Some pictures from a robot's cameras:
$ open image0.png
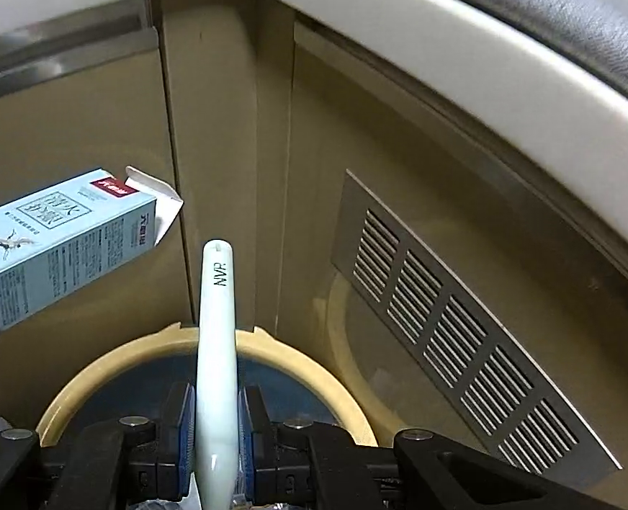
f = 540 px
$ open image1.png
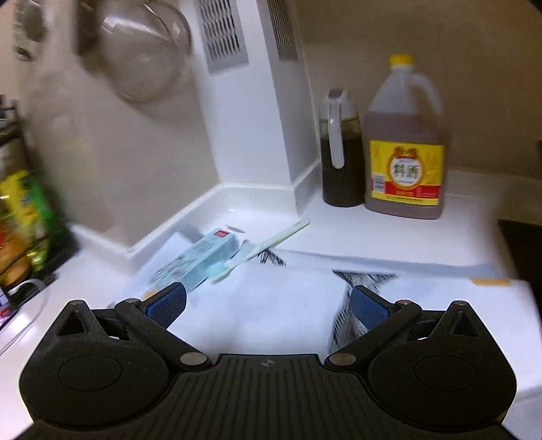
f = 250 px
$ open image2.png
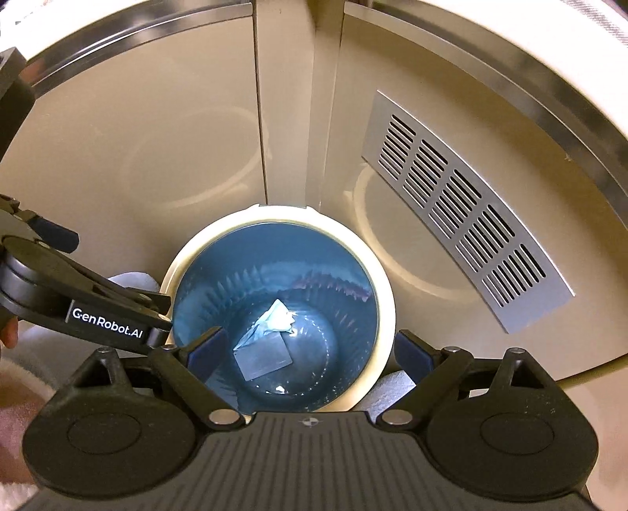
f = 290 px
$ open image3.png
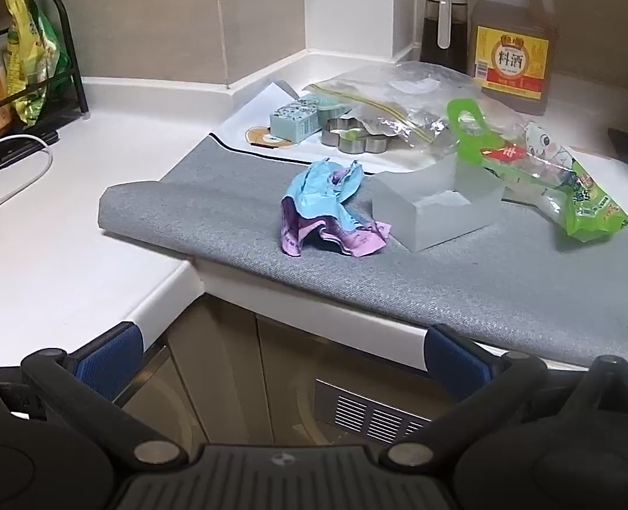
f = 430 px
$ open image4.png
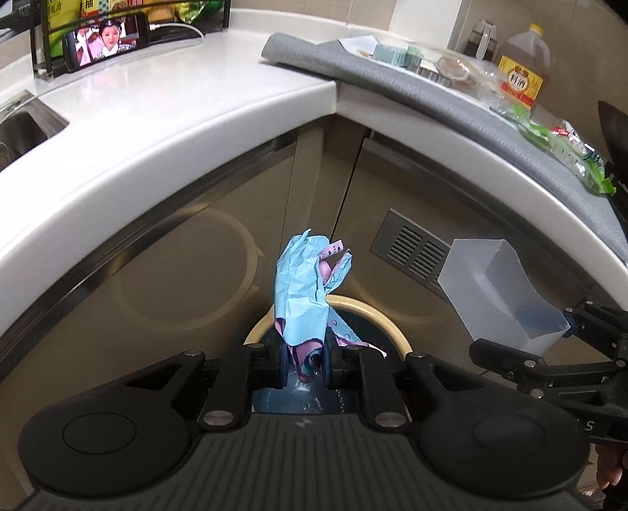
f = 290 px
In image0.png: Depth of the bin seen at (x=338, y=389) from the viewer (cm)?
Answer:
44.5
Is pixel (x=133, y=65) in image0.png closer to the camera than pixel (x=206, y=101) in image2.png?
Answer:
no
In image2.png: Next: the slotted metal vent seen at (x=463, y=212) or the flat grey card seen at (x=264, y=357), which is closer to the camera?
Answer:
slotted metal vent
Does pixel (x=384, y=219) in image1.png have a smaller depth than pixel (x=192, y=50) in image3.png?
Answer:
yes
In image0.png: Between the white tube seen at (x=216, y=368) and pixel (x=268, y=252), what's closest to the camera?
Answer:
white tube seen at (x=216, y=368)
